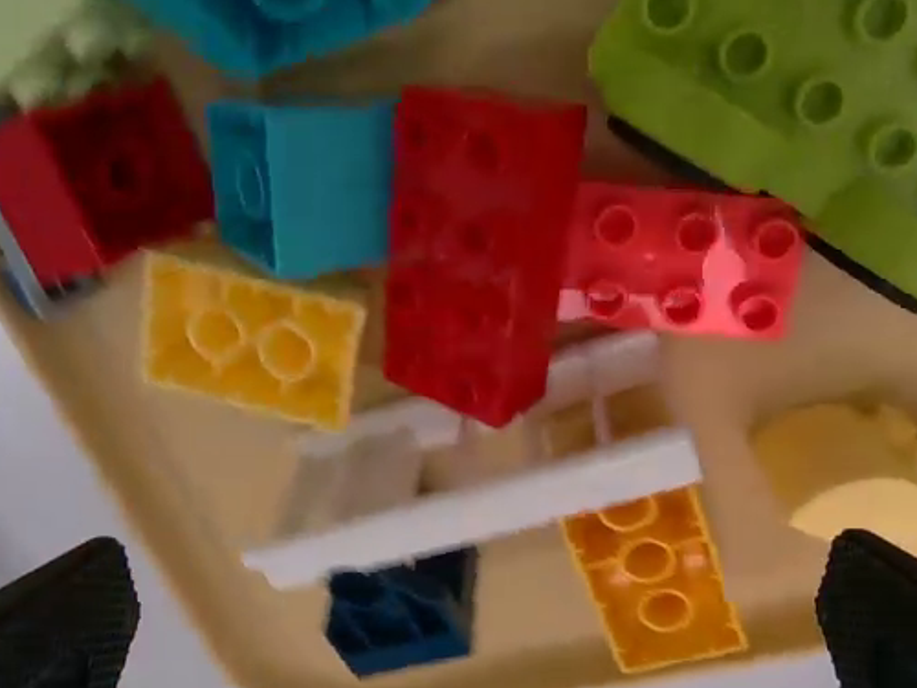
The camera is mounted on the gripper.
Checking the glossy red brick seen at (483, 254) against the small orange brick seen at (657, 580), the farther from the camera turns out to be the small orange brick.
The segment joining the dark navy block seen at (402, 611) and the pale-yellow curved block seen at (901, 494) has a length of 111 millimeters.
